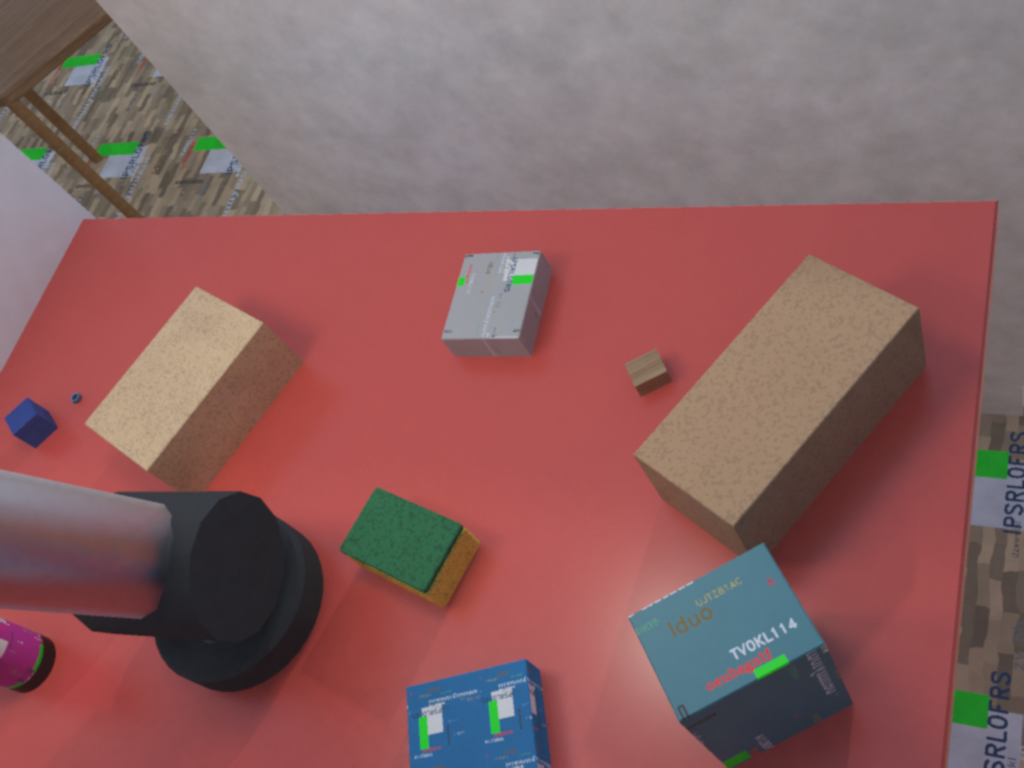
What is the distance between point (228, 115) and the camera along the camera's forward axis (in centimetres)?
135.3

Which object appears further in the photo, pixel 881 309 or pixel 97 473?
pixel 97 473

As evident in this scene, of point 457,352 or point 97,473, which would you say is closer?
point 457,352

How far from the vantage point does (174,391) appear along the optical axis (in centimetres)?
89.7

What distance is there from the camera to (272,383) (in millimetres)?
932

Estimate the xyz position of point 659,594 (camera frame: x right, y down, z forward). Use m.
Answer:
(0.100, 0.143, 0.715)

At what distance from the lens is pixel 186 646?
80.0 centimetres

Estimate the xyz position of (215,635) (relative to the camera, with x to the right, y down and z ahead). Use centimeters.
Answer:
(-20.2, 17.1, 71.5)

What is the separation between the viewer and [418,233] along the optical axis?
978mm

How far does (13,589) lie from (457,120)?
2.604 feet

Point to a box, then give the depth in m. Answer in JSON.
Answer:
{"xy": [740, 658], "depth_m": 0.547}

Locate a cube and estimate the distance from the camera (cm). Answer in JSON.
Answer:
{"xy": [31, 423], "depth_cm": 101.3}

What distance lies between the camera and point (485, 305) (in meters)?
0.863

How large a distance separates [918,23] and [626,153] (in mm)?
359

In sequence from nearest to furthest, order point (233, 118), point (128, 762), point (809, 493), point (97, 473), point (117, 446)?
point (809, 493)
point (128, 762)
point (117, 446)
point (97, 473)
point (233, 118)

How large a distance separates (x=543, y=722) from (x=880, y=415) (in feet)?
1.002

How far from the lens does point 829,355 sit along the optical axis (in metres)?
0.671

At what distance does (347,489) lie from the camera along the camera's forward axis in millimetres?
861

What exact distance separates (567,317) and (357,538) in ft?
0.809
